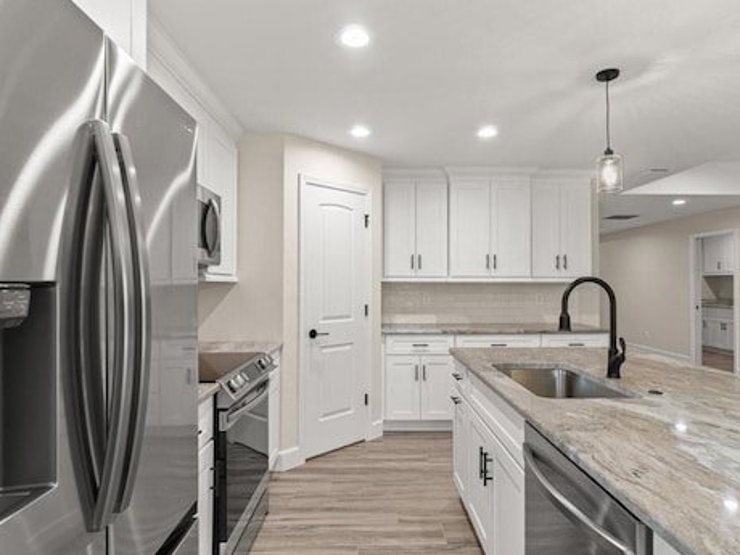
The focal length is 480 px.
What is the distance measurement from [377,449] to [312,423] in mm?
639

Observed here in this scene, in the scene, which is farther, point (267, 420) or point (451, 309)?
point (451, 309)

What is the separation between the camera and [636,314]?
9.39m

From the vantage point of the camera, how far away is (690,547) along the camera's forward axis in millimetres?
767

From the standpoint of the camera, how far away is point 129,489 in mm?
758

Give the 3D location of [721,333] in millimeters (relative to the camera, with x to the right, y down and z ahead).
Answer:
(6405, 1027, 8597)

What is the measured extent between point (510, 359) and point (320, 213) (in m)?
1.99

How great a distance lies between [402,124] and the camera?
3.55m

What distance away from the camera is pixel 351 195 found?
13.6 feet

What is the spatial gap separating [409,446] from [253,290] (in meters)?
1.86

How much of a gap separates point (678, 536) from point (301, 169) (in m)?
3.45

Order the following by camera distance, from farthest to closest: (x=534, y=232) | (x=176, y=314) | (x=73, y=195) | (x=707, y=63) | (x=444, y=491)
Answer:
(x=534, y=232) > (x=444, y=491) > (x=707, y=63) > (x=176, y=314) > (x=73, y=195)

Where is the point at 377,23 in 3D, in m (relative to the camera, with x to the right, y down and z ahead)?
(0.03, -1.15, 2.17)

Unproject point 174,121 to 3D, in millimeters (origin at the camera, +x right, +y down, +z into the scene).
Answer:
(-432, -346, 1078)

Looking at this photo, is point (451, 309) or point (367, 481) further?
point (451, 309)

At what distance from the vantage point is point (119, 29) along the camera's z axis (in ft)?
4.42

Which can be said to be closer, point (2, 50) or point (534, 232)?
point (2, 50)

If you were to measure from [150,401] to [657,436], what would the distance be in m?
1.26

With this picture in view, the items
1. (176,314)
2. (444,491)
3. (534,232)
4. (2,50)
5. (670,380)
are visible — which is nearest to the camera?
(2,50)

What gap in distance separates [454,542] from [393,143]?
116 inches

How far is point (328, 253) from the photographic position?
394 cm

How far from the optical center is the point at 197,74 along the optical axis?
2.72m

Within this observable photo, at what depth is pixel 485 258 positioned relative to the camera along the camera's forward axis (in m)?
4.93
